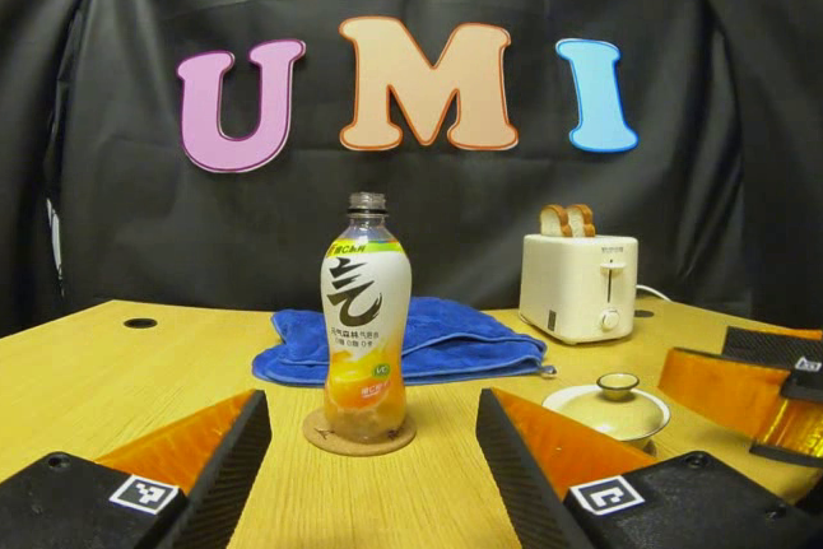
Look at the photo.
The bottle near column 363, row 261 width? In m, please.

The bottle near column 363, row 261: about 0.050m.

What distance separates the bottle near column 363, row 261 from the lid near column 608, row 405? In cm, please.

~18.5cm

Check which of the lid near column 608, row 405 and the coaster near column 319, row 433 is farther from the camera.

I think the coaster.

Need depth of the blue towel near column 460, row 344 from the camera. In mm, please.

410mm from the camera.

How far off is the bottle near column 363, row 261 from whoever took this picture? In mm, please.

About 239mm from the camera.

